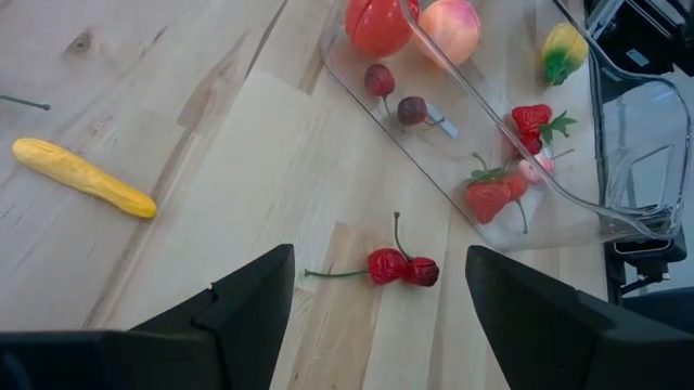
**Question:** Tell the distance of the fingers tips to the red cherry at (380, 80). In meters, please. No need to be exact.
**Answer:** around 0.19 m

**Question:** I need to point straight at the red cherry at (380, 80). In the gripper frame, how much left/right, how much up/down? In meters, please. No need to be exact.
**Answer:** 0.01 m to the right, 0.05 m up

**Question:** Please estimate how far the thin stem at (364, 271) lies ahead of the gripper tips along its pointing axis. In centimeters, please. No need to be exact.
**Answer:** around 10 cm

